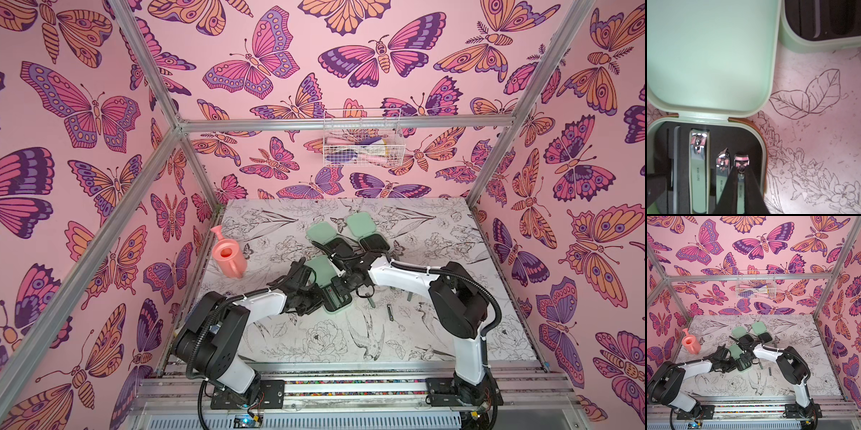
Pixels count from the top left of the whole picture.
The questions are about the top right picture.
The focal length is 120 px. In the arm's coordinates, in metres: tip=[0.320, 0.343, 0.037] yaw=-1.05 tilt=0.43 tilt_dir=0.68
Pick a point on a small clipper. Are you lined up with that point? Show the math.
Small clipper: pixel (741, 161)
Where the gripper would land: (741, 169)
Error right in the image ≈ -0.001 m
Error up in the image ≈ 0.005 m
Image right, in the arm's axes = (cos(yaw), sin(yaw)) = (cos(-1.05), sin(-1.05)) = (0.498, -0.867)
Image up, in the arm's axes = (-sin(yaw), cos(yaw)) = (0.867, 0.498)
Move = error right × image right + error up × image up = -0.001 × (0.498, -0.867) + 0.005 × (0.867, 0.498) = (0.004, 0.003) m
Goal = tip + move = (0.320, 0.343) + (0.004, 0.003) = (0.324, 0.346) m
Distance to move = √(0.004² + 0.003²) = 0.005 m
Lined up (within 0.02 m)? 0.005 < 0.02, so yes
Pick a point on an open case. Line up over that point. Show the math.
Open case: pixel (707, 55)
Where the gripper would land: (741, 169)
Error right in the image ≈ -0.028 m
Error up in the image ≈ 0.086 m
Image right, in the arm's axes = (cos(yaw), sin(yaw)) = (cos(-1.05), sin(-1.05)) = (0.498, -0.867)
Image up, in the arm's axes = (-sin(yaw), cos(yaw)) = (0.867, 0.498)
Move = error right × image right + error up × image up = -0.028 × (0.498, -0.867) + 0.086 × (0.867, 0.498) = (0.061, 0.067) m
Goal = tip + move = (0.320, 0.343) + (0.061, 0.067) = (0.381, 0.410) m
Distance to move = √(0.061² + 0.067²) = 0.091 m
Already lined up (within 0.02 m)? 0.091 ≥ 0.02, so no
